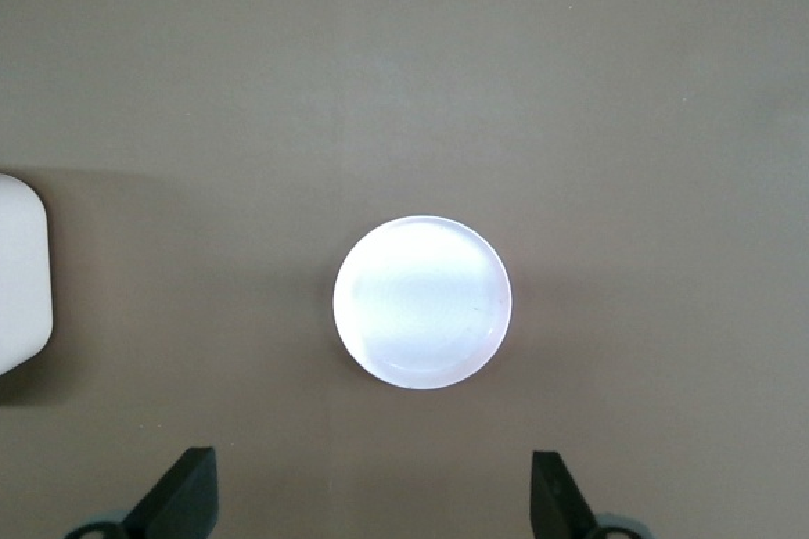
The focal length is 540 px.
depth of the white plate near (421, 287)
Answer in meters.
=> about 0.570 metres
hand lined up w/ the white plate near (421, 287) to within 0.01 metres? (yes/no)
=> no
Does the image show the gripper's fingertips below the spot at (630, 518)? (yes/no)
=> no
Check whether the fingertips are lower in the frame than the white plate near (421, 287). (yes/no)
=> yes
